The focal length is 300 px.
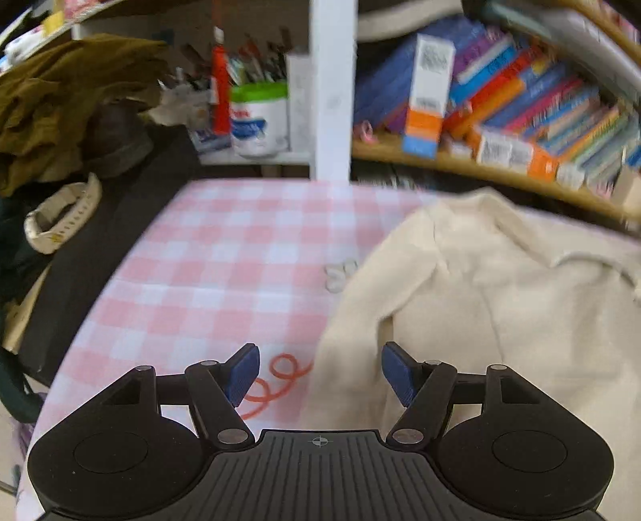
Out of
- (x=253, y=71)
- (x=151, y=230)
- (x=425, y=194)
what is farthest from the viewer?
(x=253, y=71)

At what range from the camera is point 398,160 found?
346 millimetres

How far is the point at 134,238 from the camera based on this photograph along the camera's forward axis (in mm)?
266

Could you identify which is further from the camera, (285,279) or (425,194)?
(425,194)

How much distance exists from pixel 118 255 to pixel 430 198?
352 millimetres

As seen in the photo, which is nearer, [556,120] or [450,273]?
[450,273]

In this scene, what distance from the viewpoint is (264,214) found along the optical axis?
306mm

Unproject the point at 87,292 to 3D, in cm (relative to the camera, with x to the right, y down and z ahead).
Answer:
(-21.0, 1.4, 20.8)

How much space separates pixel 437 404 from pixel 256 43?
22.05 inches

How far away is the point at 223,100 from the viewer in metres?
0.310

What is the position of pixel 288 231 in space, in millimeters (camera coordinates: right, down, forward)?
(-32, -43, 286)

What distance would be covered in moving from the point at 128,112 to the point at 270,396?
12.58 inches

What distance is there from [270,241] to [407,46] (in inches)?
12.36

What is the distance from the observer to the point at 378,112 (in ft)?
1.186

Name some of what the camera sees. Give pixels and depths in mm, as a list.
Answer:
- desk (224, 257): 260 mm

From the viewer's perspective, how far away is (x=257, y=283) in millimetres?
239

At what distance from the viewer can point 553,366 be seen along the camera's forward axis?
18.0 centimetres

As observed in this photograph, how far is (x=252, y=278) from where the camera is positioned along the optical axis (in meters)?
0.243
